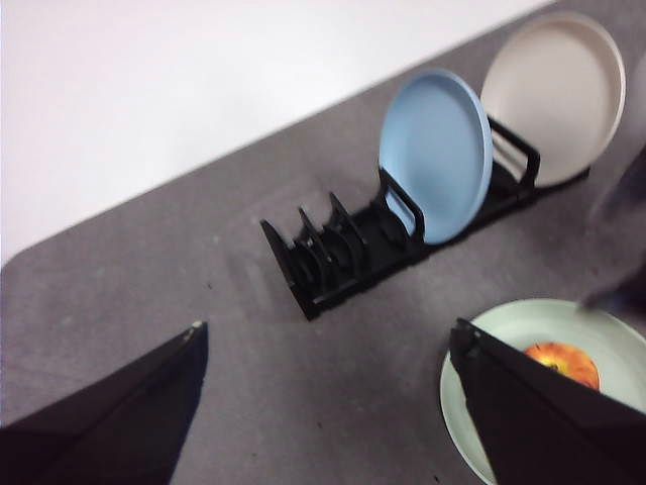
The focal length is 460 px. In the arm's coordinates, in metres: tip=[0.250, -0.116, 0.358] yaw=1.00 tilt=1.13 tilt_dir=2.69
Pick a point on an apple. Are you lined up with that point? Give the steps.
Apple: pixel (564, 362)
Spot straight below the gripper: below the image
Offset right in the image ~ 0.133 m
Offset up in the image ~ 0.127 m
Image right, in the arm's axes = (cos(yaw), sin(yaw)) = (cos(1.00), sin(1.00)) = (0.540, 0.841)
Image up, in the arm's axes = (-sin(yaw), cos(yaw)) = (-0.841, 0.540)
Move = offset right * image right + offset up * image up = 0.133 * (0.540, 0.841) + 0.127 * (-0.841, 0.540) = (-0.035, 0.180) m
Goal = tip + move = (0.250, -0.116) + (-0.035, 0.180) = (0.215, 0.064) m
Length of the move = sqrt((-0.035)**2 + 0.180**2) = 0.183 m
Lined up (within 0.02 m)? 0.183 >= 0.02, so no
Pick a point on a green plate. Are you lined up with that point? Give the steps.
Green plate: pixel (536, 318)
Spot straight below the gripper: below the image
Offset right in the image ~ 0.135 m
Offset up in the image ~ 0.204 m
Image right, in the arm's axes = (cos(yaw), sin(yaw)) = (cos(1.00), sin(1.00)) = (0.540, 0.841)
Image up, in the arm's axes = (-sin(yaw), cos(yaw)) = (-0.841, 0.540)
Move = offset right * image right + offset up * image up = 0.135 * (0.540, 0.841) + 0.204 * (-0.841, 0.540) = (-0.099, 0.224) m
Goal = tip + move = (0.250, -0.116) + (-0.099, 0.224) = (0.151, 0.108) m
Length of the move = sqrt((-0.099)**2 + 0.224**2) = 0.245 m
Lined up (within 0.02 m)? 0.245 >= 0.02, so no
